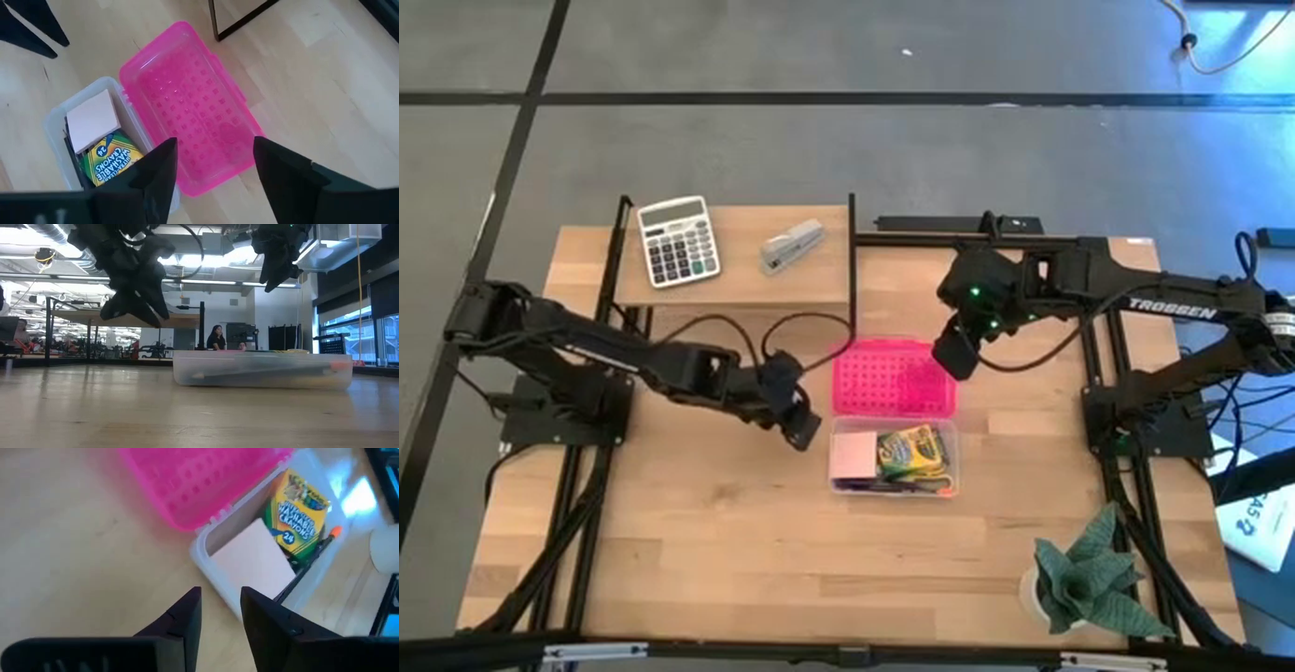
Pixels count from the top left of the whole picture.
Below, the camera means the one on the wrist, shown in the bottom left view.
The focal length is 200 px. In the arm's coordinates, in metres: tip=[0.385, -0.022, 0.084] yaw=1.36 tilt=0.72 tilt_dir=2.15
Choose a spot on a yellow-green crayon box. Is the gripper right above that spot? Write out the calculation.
Yellow-green crayon box: pixel (296, 513)
Spot straight below the gripper: (162, 594)
Offset right in the picture ≈ 0.139 m
Offset up in the picture ≈ 0.089 m
Picture right, in the arm's axes = (cos(yaw), sin(yaw)) = (cos(1.36), sin(1.36)) = (0.209, 0.978)
Picture up, in the arm's axes = (-sin(yaw), cos(yaw)) = (-0.978, 0.209)
Move = offset right * picture right + offset up * picture up = 0.139 * (0.209, 0.978) + 0.089 * (-0.978, 0.209) = (-0.058, 0.155) m
New position = tip + move = (0.385, -0.022) + (-0.058, 0.155) = (0.327, 0.133) m
Length of the move = sqrt((-0.058)^2 + 0.155^2) = 0.165 m
Lined up (within 0.02 m)? 0.165 >= 0.02, so no
